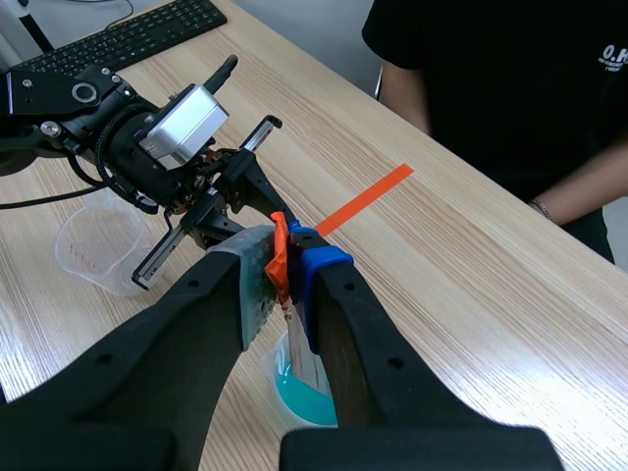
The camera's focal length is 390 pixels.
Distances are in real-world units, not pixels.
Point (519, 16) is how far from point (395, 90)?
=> It comes to 26.1 cm.
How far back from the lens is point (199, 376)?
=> It's about 8.5 cm away.
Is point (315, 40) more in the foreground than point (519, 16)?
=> No
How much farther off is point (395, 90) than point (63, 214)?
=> Around 18.0 cm deeper.
